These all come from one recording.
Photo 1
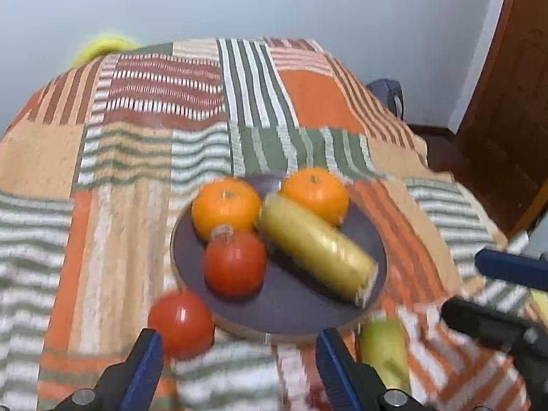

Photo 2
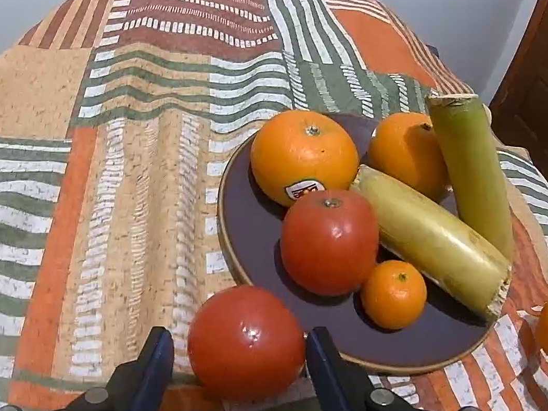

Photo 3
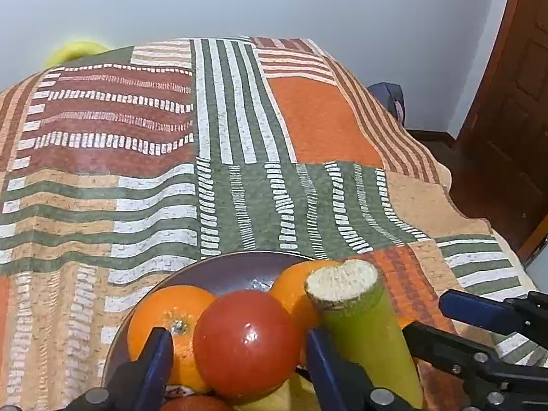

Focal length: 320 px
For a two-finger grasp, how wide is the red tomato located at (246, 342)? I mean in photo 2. 0.043 meters
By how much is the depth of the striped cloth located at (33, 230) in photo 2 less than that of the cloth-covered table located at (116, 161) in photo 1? 0.167 meters
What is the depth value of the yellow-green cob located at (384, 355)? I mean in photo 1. 0.191 meters
